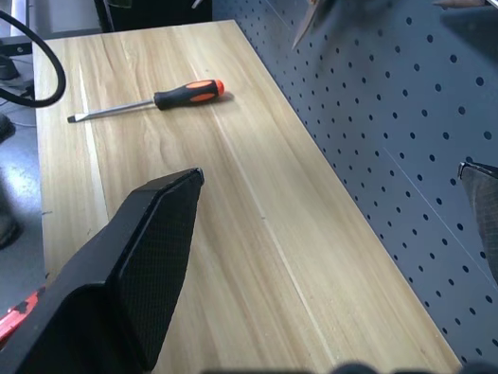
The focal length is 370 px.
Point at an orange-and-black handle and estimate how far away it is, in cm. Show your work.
Location: (199, 92)
Opposite edges: (155, 104), (223, 85)
Size in pixels = √((223 - 155)² + (104 - 85)²) = 71 px
Real size ≈ 8.3 cm
Distance = focal length × real size / size in pixels = 370 × 8.3 / 71 = 43.3 cm
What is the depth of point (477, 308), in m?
0.283
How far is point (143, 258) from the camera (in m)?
0.068
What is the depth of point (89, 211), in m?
0.340
